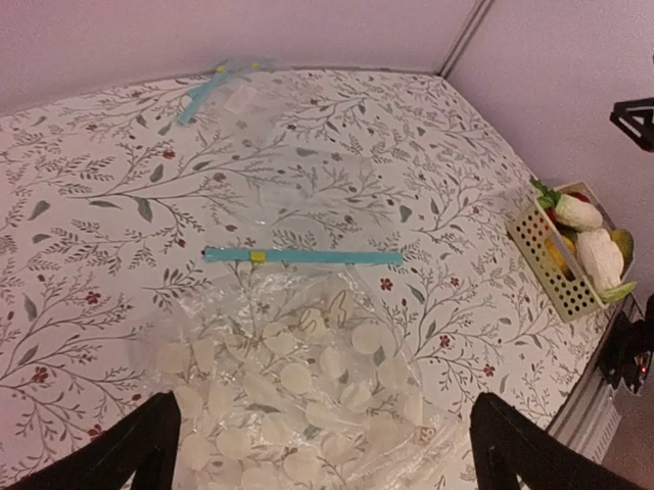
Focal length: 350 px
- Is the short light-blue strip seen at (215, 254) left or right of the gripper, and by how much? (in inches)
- 4.4 in left.
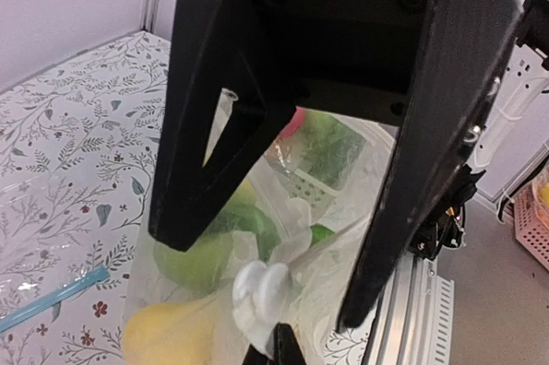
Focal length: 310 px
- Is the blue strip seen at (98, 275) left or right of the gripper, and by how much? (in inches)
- 7.5 in left.
